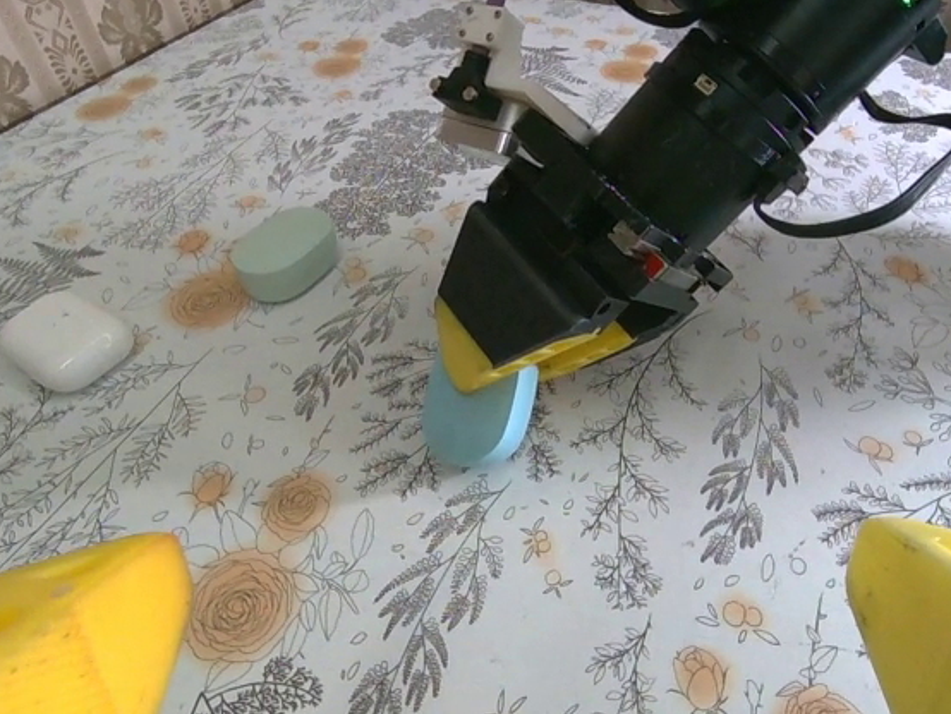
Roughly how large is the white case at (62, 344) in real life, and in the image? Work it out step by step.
Actual span: about 4.3 cm
Endpoints: (33, 379), (95, 305)
Span in the image = sqrt((95 - 33)^2 + (379 - 305)^2) = 97 px
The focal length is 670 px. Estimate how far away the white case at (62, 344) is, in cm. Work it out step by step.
Depth = focal length * actual span / span in the image = 670 * 4.3 / 97 = 29.7 cm
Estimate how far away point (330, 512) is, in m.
0.27
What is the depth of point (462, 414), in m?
0.27
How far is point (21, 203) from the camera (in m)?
0.42
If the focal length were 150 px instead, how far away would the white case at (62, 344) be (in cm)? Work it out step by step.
Depth = focal length * actual span / span in the image = 150 * 4.3 / 97 = 6.6 cm
